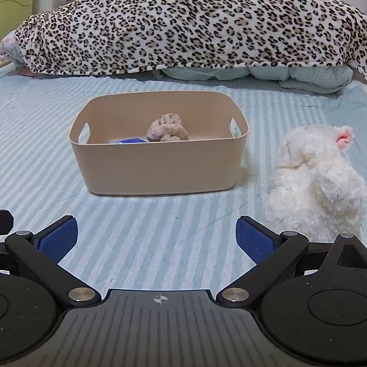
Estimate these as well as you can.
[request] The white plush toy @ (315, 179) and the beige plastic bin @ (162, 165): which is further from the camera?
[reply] beige plastic bin
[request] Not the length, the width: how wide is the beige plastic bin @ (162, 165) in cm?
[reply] 26.4
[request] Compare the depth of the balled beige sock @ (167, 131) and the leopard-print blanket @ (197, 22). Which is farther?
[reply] leopard-print blanket
